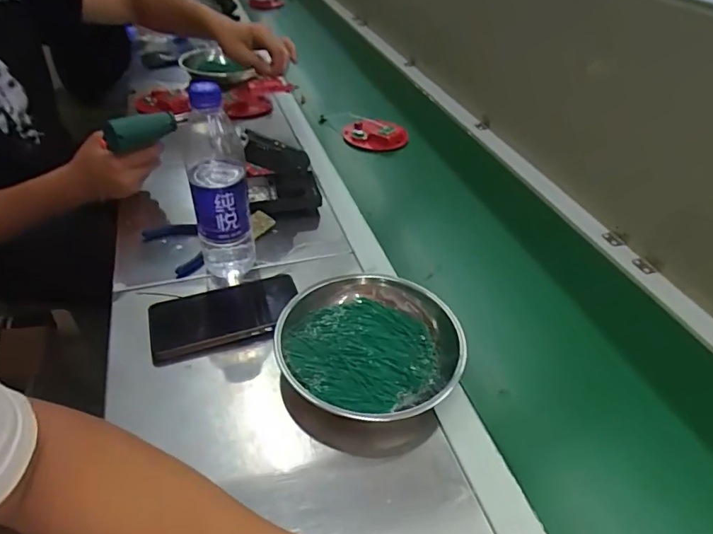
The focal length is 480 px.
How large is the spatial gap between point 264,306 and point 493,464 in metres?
0.292

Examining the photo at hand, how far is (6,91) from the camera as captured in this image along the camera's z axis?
0.887 m

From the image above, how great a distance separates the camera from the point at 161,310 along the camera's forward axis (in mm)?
552

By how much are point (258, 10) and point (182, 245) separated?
161.5 centimetres

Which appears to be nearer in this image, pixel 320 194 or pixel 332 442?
pixel 332 442

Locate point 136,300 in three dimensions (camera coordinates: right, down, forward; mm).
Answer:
(-263, 40, 577)

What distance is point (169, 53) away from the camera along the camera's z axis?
146.2 cm

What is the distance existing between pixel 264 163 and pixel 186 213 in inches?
6.83

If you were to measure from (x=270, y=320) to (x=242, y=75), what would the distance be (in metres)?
0.800

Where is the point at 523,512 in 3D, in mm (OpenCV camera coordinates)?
(138, 204, 401)

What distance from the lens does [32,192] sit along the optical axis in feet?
2.508

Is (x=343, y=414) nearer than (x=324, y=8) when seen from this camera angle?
Yes

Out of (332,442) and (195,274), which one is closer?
(332,442)

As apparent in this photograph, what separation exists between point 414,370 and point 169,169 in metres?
0.492

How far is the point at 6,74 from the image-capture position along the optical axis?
0.893 m

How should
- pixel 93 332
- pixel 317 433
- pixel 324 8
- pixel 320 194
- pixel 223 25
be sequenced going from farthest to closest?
pixel 324 8 > pixel 93 332 > pixel 223 25 > pixel 320 194 > pixel 317 433

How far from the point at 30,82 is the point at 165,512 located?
95.3 cm

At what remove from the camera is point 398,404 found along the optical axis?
46.5cm

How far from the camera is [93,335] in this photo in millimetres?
1080

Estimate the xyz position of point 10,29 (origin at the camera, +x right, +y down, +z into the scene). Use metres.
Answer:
(-0.653, -0.449, 0.916)

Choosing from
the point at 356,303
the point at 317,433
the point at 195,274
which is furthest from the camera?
the point at 195,274

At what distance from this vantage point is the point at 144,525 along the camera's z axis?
1.070 feet

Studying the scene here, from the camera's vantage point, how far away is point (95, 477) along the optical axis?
33.9 centimetres
